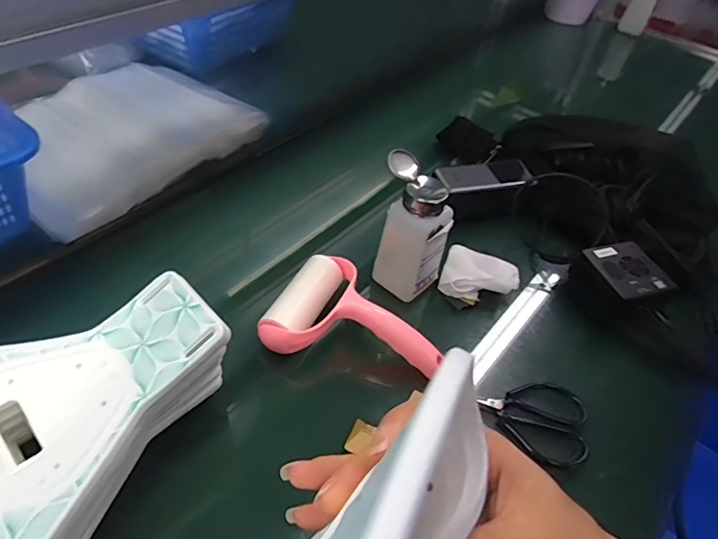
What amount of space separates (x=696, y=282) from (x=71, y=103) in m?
0.803

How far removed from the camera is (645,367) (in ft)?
1.703

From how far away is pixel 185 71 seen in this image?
814mm

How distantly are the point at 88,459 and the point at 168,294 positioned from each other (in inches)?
4.49

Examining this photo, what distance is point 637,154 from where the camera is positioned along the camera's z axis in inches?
25.24

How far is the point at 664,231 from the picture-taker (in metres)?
0.641

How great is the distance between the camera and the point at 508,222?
0.616 m

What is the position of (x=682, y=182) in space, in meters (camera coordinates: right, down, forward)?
(0.390, -0.103, 0.629)

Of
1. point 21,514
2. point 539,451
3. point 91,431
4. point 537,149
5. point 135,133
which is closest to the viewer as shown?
point 21,514

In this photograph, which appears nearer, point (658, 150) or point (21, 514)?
point (21, 514)

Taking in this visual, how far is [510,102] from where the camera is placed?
143.6 centimetres

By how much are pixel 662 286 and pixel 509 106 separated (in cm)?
105.7

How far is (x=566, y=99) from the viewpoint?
4.387 ft

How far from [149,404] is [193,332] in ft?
0.174

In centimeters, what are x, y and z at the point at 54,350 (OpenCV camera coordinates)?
(-20.8, 5.6, 32.3)

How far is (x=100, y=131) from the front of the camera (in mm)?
641

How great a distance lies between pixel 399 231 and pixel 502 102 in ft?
3.643

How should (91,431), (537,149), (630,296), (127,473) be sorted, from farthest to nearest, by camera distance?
1. (537,149)
2. (630,296)
3. (127,473)
4. (91,431)

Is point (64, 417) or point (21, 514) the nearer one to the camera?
point (21, 514)

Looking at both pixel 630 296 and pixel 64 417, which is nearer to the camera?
pixel 64 417

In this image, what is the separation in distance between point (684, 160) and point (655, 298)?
0.227 meters

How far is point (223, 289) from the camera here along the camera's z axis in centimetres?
96.7

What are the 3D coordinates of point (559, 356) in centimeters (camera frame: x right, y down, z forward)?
(20.2, 8.9, 51.0)
